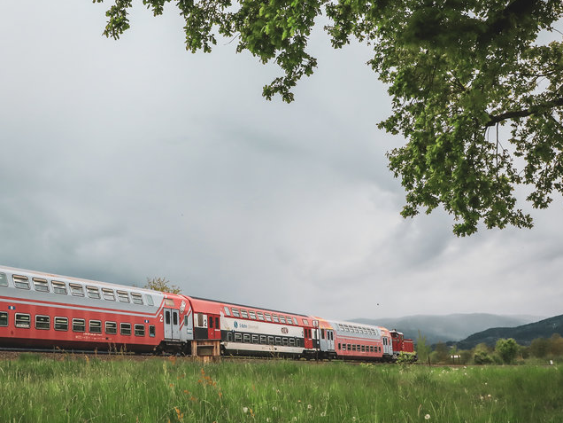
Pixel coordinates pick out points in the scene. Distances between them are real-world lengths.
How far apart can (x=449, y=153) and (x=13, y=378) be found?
9781 millimetres

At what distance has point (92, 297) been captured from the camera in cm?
2308

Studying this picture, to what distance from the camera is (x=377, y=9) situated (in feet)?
27.8

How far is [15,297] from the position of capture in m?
19.8

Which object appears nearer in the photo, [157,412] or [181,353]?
[157,412]

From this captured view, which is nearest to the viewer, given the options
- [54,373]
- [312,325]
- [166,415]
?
[166,415]

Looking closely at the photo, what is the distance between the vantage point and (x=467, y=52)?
9.40 meters

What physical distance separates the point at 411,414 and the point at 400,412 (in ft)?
0.43

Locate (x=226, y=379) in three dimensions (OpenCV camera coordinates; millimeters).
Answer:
(-1007, 2911, 8955)

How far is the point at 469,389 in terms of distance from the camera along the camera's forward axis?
11927 mm

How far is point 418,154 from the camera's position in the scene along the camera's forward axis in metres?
12.3

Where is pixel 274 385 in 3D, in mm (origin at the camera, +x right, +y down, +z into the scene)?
(-168, 2932, 8835)

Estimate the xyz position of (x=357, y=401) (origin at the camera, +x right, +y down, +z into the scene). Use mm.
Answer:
(1045, 2780, 7873)

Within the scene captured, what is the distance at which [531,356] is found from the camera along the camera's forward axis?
51793 mm

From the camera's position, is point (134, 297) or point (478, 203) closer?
point (478, 203)

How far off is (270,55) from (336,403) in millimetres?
6132

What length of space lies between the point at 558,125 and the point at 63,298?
62.0 feet

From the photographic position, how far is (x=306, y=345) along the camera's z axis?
4108 cm

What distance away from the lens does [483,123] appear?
42.9ft

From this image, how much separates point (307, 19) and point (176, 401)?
19.8 ft

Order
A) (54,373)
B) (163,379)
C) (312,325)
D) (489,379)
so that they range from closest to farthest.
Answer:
(163,379)
(54,373)
(489,379)
(312,325)

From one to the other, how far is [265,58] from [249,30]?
96 centimetres
